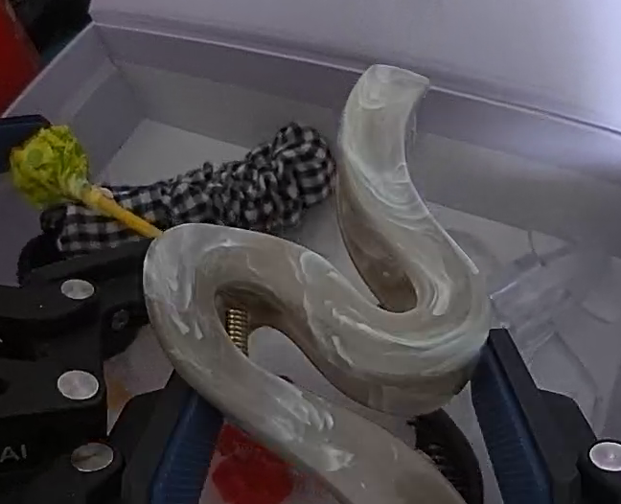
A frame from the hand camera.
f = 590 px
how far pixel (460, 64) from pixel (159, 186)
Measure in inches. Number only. 3.9
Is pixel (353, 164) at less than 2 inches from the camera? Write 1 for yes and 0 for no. 0
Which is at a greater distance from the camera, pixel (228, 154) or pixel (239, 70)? pixel (228, 154)
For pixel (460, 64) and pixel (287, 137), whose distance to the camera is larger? pixel (287, 137)
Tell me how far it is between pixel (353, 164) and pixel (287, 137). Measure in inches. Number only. 3.2
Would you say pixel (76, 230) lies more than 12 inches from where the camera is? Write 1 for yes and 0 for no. 0
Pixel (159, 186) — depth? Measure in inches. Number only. 7.2
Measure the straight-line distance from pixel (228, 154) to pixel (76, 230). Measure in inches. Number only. 3.1
